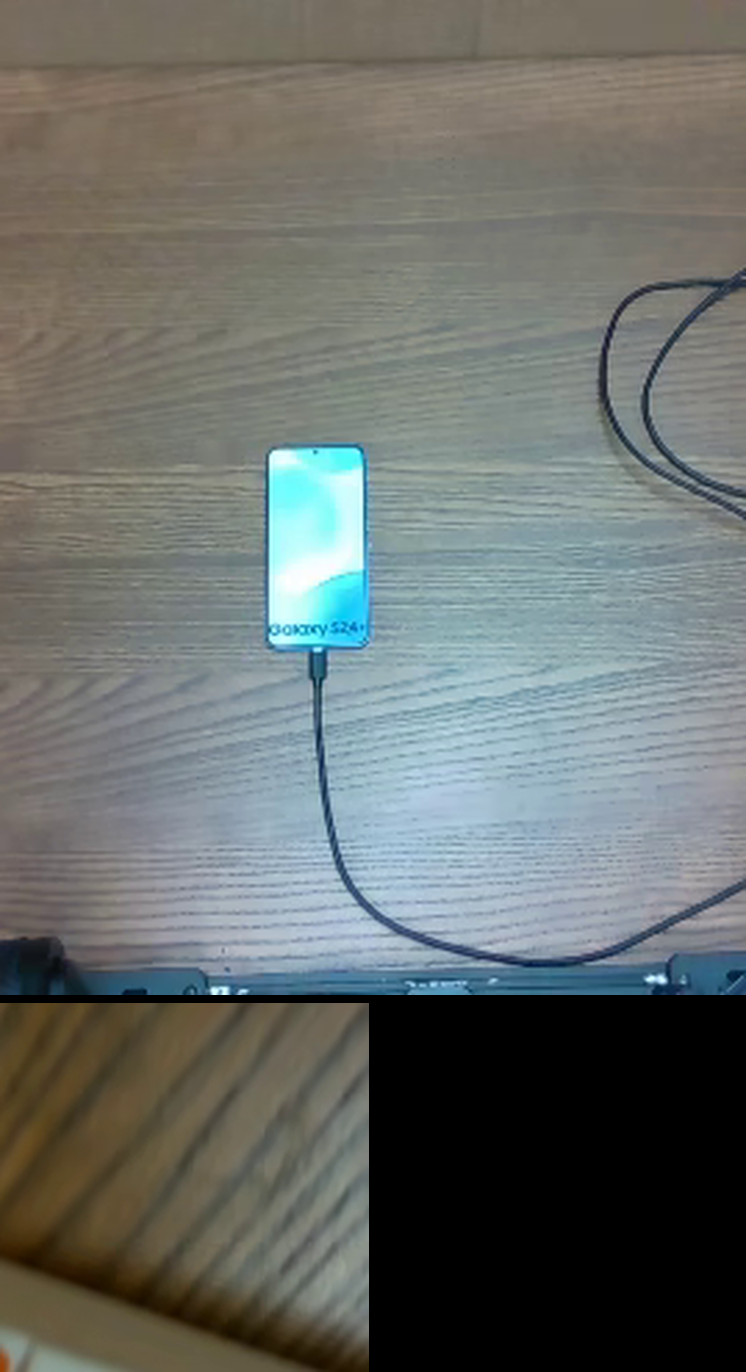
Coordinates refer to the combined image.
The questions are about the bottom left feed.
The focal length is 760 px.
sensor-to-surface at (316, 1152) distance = 10.9 cm
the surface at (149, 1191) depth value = 10.7 cm
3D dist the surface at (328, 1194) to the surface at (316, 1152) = 0.7 cm
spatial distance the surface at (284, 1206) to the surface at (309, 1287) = 1.4 cm
